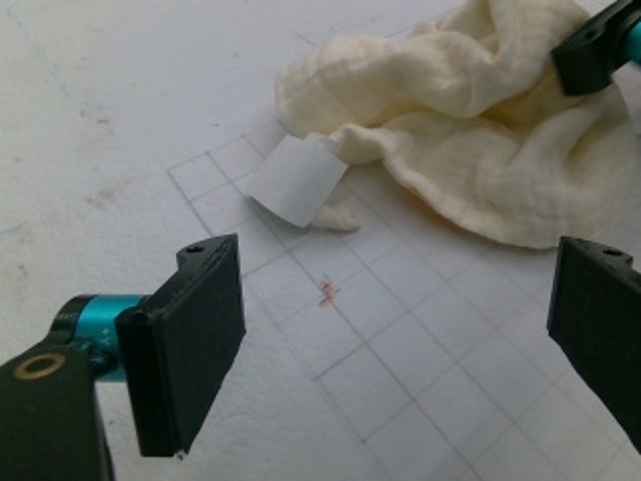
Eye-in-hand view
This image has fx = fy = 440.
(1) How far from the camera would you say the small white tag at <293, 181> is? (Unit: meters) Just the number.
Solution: 0.18
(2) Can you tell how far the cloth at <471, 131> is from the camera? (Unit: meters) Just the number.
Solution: 0.18
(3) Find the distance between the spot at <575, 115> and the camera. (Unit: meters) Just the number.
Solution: 0.16
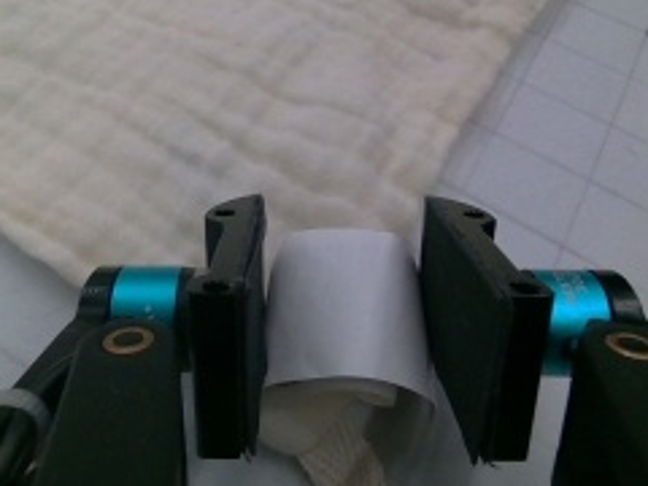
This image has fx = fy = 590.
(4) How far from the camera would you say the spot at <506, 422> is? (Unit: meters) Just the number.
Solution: 0.07
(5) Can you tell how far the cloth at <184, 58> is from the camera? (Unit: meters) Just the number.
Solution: 0.14
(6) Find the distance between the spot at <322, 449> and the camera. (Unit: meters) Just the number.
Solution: 0.10
